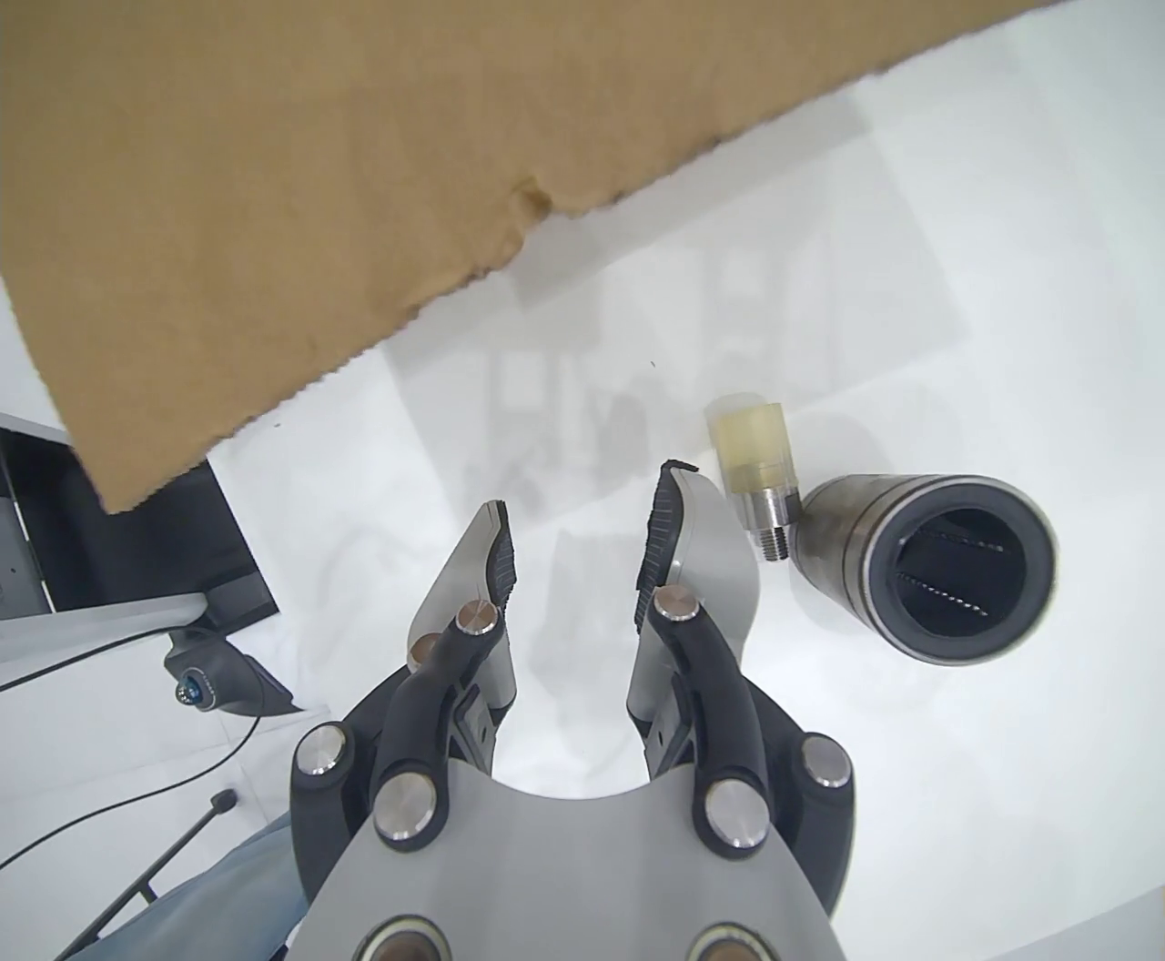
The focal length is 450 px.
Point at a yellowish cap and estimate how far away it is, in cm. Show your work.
Location: (754, 465)
Opposite edges: (739, 395), (778, 560)
Size in pixels = √((778 - 739)² + (560 - 395)²) = 170 px
True size ≈ 7.0 cm
Depth = focal length × true size / size in pixels = 450 × 7.0 / 170 = 18.5 cm
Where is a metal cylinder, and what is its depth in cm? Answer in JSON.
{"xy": [918, 564], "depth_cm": 16.1}
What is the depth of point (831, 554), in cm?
14.9
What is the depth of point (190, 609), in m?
0.51
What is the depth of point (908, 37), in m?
0.16
